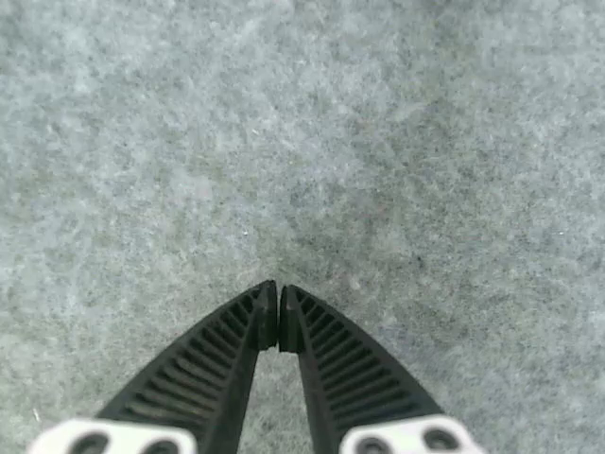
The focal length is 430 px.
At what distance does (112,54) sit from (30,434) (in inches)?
4.75

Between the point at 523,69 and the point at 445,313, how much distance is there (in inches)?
3.49

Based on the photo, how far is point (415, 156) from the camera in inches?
5.70

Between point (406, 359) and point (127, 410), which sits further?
point (406, 359)

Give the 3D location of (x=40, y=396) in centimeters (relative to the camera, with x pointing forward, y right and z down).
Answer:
(13.2, -8.4, 5.3)

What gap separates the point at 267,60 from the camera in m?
0.137

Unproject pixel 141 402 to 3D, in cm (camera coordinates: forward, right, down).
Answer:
(8.1, -3.2, 3.3)

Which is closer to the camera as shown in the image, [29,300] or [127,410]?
[127,410]

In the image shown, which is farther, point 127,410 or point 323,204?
point 323,204

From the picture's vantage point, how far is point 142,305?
0.135 m

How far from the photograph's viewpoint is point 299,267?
141mm

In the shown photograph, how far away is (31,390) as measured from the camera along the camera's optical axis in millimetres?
132

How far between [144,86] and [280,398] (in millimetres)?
109

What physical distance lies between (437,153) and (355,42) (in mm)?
46

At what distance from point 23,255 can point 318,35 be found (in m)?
0.115

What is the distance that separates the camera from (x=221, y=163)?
137mm

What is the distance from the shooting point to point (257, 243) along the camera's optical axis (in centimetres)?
13.9

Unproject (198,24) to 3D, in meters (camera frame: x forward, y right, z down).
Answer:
(0.134, -0.036, -0.064)

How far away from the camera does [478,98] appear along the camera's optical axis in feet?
0.481

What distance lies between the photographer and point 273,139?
0.138 m

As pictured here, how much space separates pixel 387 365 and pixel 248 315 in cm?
3.9
